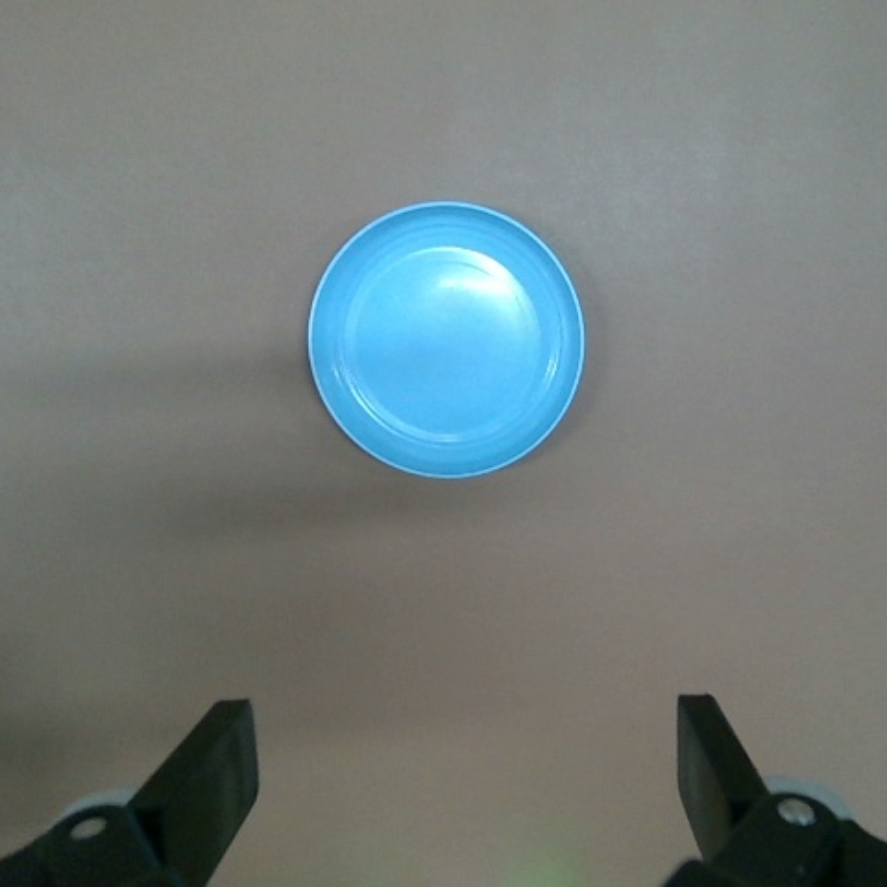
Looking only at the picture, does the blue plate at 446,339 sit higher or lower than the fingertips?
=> Higher.
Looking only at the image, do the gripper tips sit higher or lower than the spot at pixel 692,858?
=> Higher.
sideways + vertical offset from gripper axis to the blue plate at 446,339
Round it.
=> 0.04 m to the left, 0.10 m up.
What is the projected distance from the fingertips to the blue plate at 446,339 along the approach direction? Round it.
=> 0.38 m.
